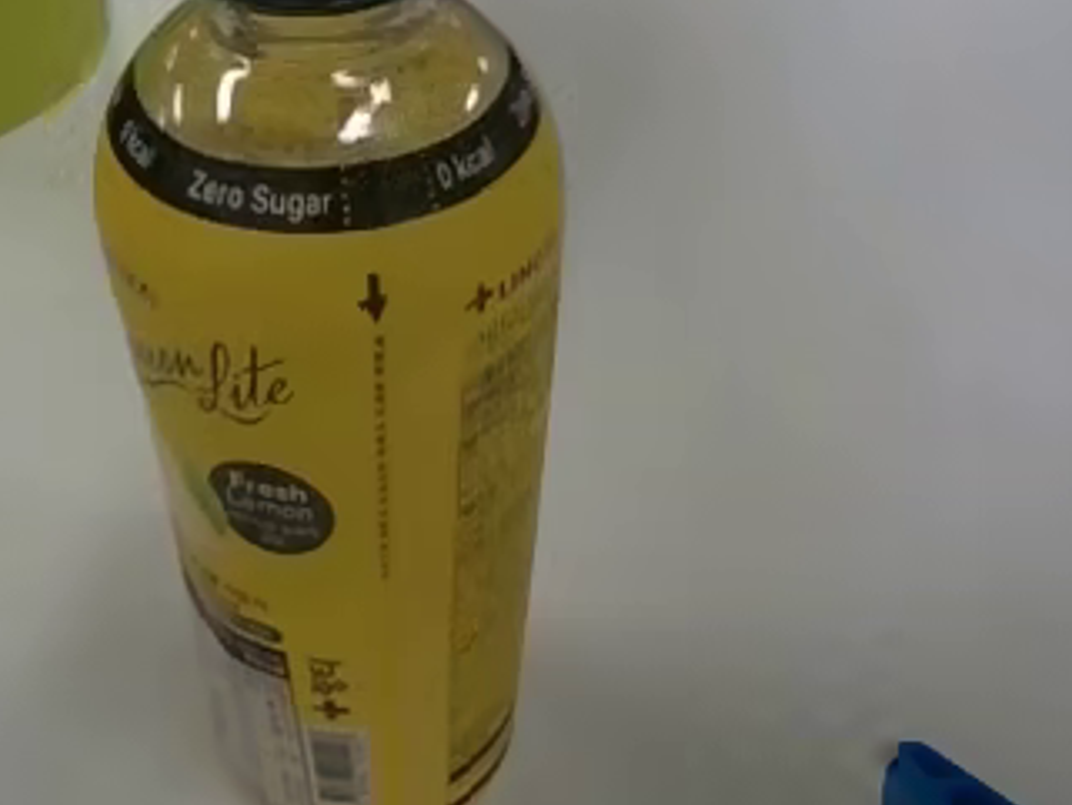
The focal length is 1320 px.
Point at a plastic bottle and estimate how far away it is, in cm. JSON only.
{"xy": [332, 238], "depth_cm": 14.9}
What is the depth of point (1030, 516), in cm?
32.7
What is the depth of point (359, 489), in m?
0.18
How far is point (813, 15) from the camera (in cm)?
48.3
